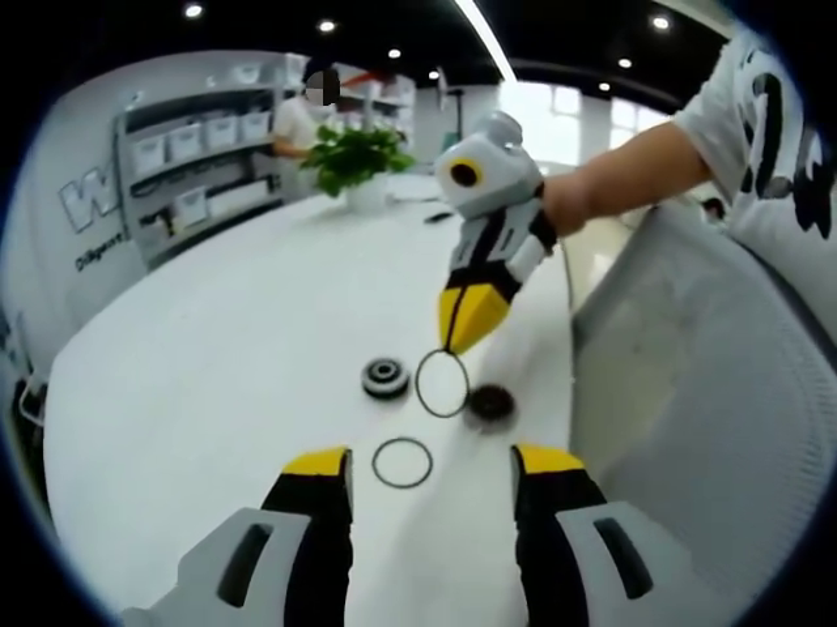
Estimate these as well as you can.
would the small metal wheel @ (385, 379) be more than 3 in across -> No.
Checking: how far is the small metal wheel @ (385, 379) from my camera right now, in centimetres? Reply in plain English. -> The small metal wheel @ (385, 379) appears at a camera distance of 23.3 cm.
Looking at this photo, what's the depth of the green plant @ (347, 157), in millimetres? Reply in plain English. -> The range from the camera to the green plant @ (347, 157) is 700 mm.
